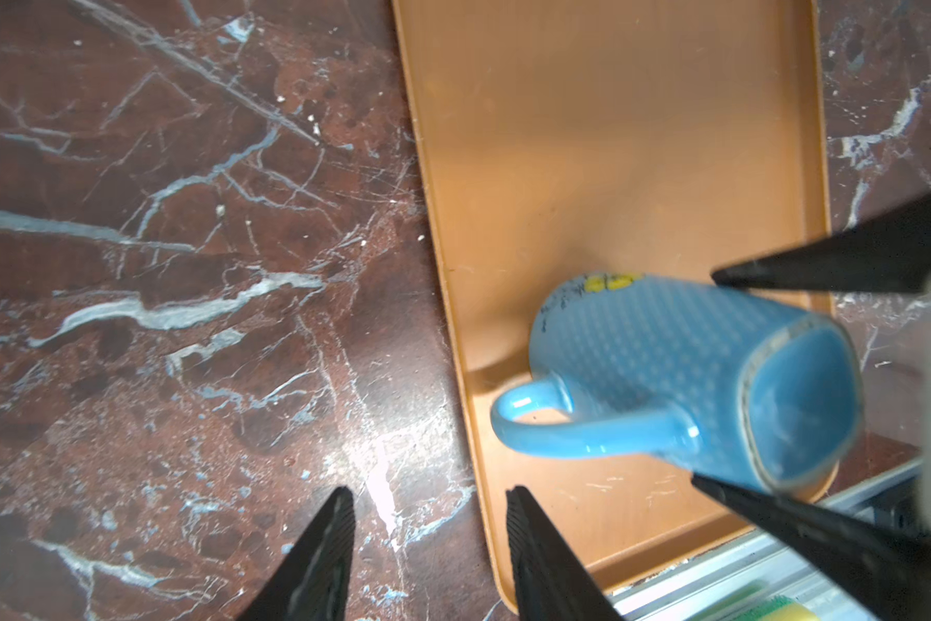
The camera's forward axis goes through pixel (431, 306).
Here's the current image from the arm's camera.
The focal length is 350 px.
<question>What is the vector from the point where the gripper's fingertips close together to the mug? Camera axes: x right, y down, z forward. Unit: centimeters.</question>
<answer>(8.9, -3.0, 2.0)</answer>
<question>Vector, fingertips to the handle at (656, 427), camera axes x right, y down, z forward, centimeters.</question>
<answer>(7.7, -1.3, 2.4)</answer>
